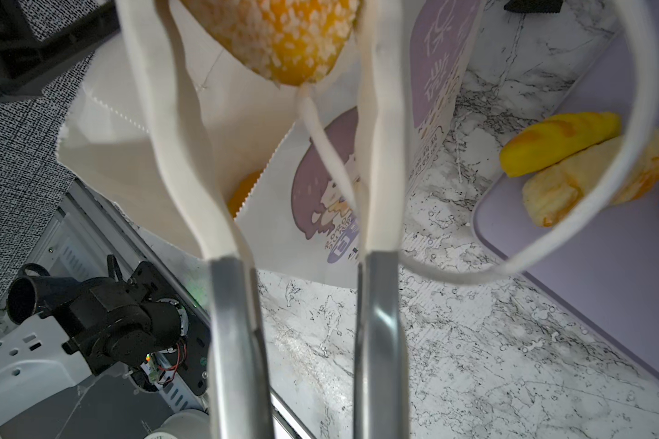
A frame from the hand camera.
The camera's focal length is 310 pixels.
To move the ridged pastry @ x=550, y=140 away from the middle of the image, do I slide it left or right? Right
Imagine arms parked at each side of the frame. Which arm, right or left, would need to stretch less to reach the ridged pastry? Right
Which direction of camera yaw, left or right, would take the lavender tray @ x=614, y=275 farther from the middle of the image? Left
